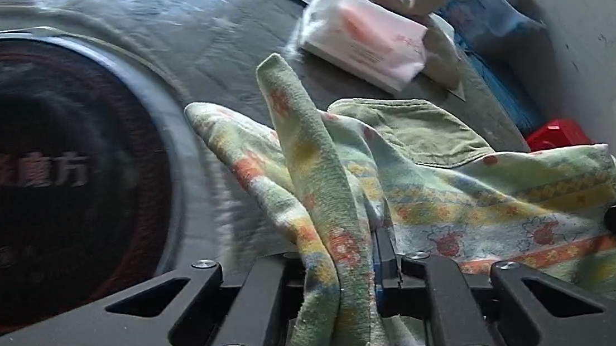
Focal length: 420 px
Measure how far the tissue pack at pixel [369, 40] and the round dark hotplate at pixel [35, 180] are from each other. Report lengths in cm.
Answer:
Approx. 34.1 cm.
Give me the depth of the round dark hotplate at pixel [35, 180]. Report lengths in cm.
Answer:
Approx. 20.5 cm.
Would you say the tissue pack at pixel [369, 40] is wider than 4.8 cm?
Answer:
Yes.
